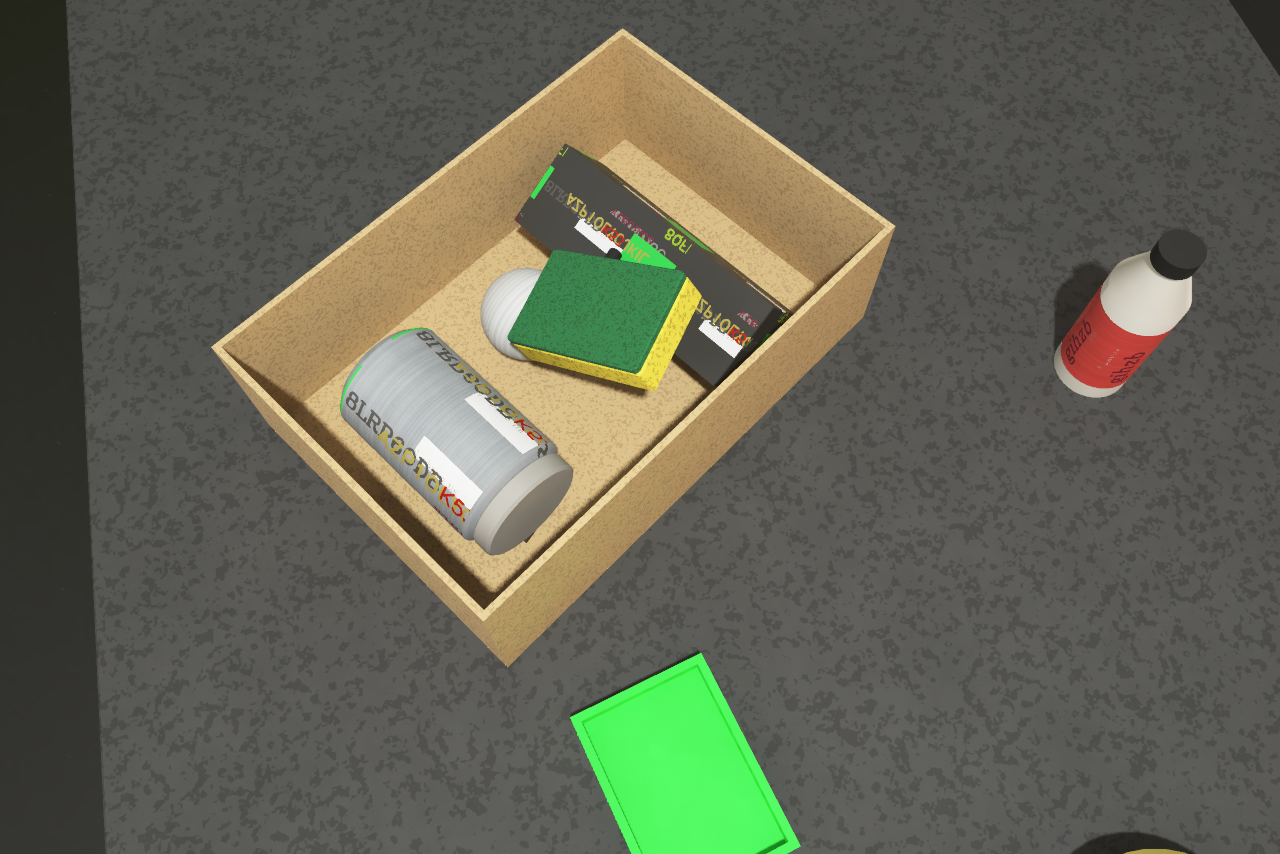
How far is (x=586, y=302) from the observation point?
701 mm

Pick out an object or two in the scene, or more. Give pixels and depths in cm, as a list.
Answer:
- box (648, 235): 76.8 cm
- sponge (606, 317): 68.7 cm

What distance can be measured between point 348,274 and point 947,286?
1.504 ft

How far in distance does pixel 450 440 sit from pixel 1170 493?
515 mm

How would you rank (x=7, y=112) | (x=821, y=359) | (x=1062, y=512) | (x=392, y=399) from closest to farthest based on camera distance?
(x=392, y=399) → (x=1062, y=512) → (x=821, y=359) → (x=7, y=112)

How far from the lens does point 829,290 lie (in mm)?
712

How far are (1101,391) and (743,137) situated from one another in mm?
326

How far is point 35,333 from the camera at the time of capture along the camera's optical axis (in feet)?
5.313

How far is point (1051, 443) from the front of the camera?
0.794 metres

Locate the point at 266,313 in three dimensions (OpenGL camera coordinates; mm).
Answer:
(-245, 75, -706)

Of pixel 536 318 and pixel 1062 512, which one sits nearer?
pixel 536 318

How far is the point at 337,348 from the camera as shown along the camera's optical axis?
0.795 meters

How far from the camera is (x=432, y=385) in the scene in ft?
2.204

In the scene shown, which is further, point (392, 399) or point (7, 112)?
point (7, 112)

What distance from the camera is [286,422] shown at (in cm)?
67.1

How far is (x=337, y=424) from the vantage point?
0.800 meters

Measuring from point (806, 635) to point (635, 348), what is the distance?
0.770 ft

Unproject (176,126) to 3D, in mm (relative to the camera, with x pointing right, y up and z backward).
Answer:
(-398, 258, -923)
